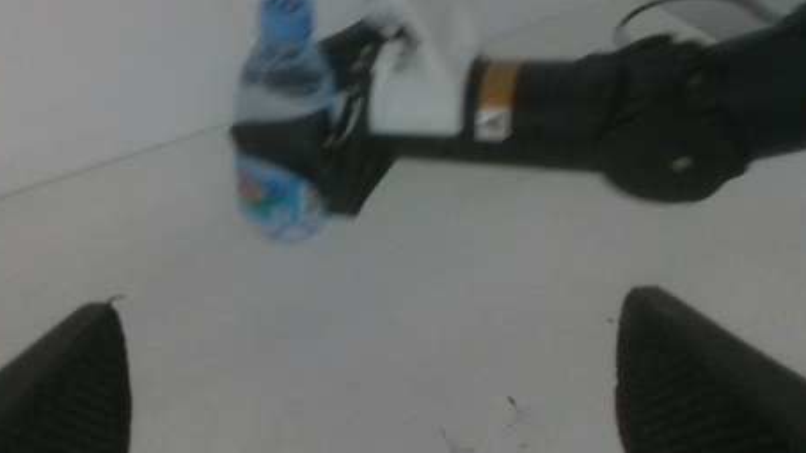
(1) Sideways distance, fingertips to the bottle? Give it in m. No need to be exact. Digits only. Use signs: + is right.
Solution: -0.04
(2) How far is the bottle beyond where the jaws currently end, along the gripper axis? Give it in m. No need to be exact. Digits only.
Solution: 0.31
